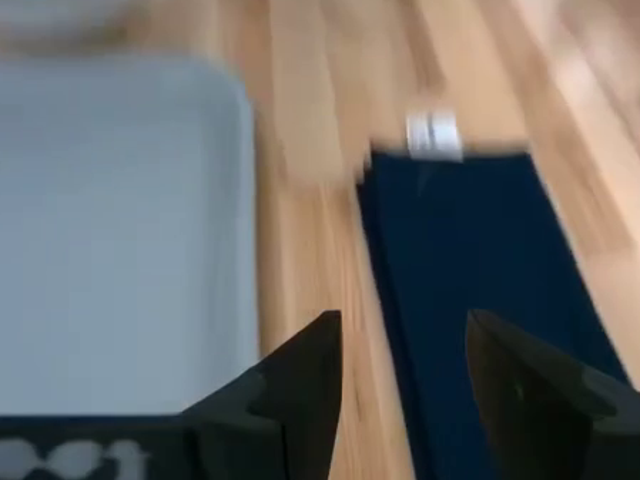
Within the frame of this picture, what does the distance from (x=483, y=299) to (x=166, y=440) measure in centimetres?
24.1

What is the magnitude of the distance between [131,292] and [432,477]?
7.32 inches

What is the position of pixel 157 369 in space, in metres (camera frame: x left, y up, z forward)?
(0.082, -0.066, 0.244)

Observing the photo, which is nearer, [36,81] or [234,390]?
[234,390]

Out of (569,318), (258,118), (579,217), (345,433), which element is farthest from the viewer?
(258,118)

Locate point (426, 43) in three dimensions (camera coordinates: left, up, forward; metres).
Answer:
(-0.089, 0.163, 0.378)

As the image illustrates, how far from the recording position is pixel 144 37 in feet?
1.273

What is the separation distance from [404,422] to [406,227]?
111mm

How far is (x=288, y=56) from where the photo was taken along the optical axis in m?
0.373

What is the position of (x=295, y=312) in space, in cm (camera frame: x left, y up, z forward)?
(1.3, -4.0, 25.8)

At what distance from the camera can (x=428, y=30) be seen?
387 millimetres

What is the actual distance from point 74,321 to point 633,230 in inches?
13.26

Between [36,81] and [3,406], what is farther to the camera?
[36,81]

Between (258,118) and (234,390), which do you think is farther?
(258,118)

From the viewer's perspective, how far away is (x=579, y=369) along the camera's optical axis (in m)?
0.071

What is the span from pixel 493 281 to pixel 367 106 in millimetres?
162

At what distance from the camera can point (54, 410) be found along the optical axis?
0.235 metres

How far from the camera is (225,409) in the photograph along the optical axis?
63 millimetres

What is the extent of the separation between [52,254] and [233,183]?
0.111m

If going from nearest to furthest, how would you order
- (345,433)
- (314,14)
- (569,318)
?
(345,433) → (569,318) → (314,14)

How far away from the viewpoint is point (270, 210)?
29.5 cm

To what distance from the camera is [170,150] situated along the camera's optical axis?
0.321 meters

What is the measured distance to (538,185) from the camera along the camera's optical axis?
289 mm
